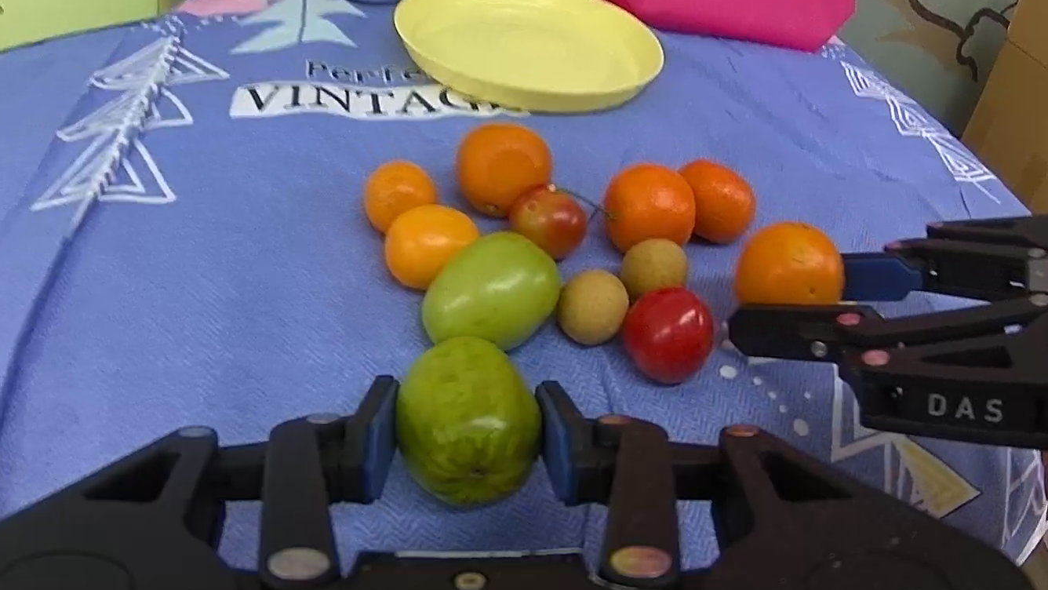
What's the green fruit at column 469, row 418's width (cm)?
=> Approx. 3.4 centimeters.
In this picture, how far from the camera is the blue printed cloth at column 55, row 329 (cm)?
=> Approx. 18.1 centimeters.
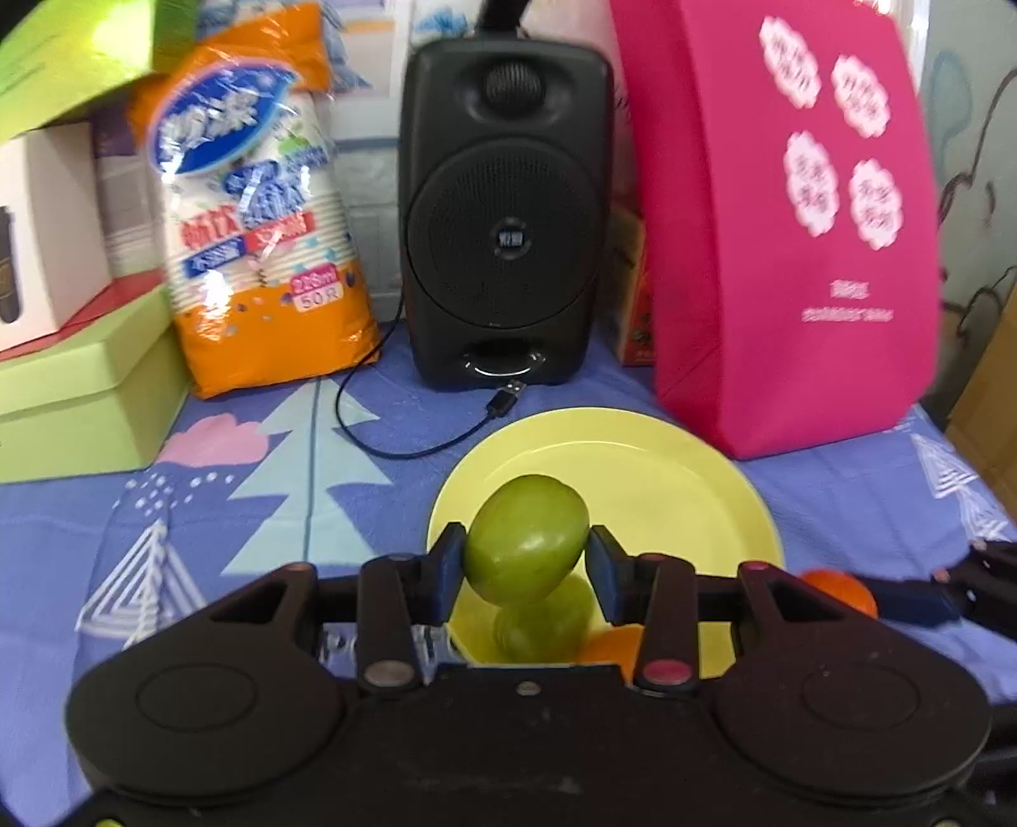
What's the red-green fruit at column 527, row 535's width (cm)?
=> Approx. 3.4 centimeters.
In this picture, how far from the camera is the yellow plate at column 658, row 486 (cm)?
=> Approx. 27.6 centimeters.
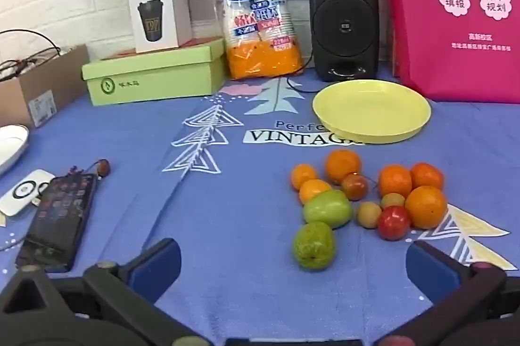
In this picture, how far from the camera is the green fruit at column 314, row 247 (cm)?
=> Approx. 29.1 centimeters.
